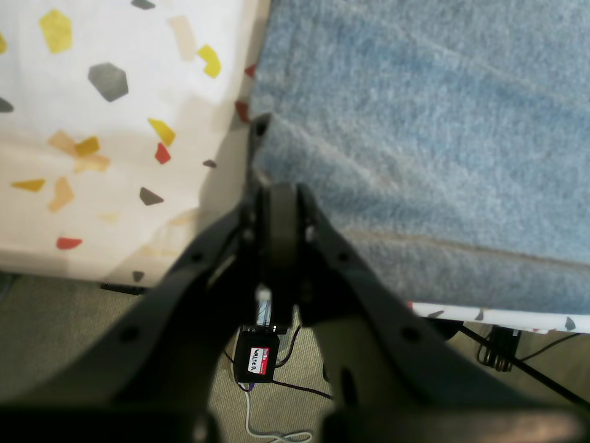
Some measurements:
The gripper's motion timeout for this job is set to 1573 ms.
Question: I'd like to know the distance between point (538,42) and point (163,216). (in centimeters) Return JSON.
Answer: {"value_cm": 22.0}

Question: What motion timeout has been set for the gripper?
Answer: 1573 ms

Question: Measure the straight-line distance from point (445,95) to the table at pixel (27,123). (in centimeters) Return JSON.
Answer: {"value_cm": 19.1}

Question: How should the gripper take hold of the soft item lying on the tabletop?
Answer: It should pinch a folded edge gently and lift slowly, so that the material does not snag or slip.

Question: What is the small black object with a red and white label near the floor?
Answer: It appears to be a small black electronic device or adapter with cables attached.

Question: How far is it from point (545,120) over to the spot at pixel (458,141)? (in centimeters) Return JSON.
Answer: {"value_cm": 6.3}

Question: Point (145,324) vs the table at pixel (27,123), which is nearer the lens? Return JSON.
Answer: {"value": "point (145,324)"}

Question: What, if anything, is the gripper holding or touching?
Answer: The gripper's tips appear to be at the edge of the blue fabric, although it is unclear whether they are gripping it.

